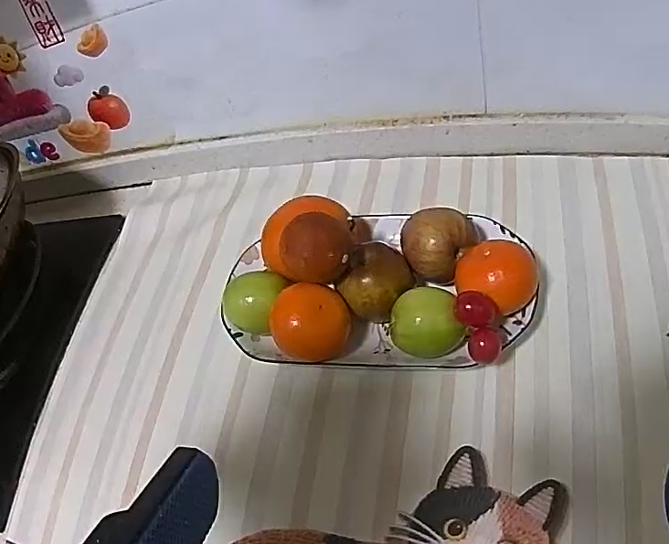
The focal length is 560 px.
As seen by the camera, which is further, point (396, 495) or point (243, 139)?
point (243, 139)

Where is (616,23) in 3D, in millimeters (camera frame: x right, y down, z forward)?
(251, -237, 441)

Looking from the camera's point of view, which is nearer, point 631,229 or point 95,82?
point 631,229

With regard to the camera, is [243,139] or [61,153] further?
[61,153]

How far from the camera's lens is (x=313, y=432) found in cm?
43.8

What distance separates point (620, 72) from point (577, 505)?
406 millimetres

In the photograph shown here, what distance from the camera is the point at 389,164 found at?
615mm

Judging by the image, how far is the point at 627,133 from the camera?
0.522m

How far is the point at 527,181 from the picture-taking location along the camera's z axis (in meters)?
0.549

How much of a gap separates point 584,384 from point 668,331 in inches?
3.54

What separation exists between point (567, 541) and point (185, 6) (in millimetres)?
582

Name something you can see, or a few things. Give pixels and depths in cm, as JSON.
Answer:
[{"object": "oval patterned dish", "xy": [235, 333], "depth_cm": 48.6}, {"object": "mat", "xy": [626, 405], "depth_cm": 37.8}]

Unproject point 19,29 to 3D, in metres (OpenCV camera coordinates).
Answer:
(-0.391, -0.286, 0.558)

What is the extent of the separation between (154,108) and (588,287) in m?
0.519

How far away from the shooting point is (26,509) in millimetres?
458

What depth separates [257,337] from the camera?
48.7 centimetres

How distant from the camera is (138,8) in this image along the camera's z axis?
1.730 feet

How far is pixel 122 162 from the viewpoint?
2.296 ft
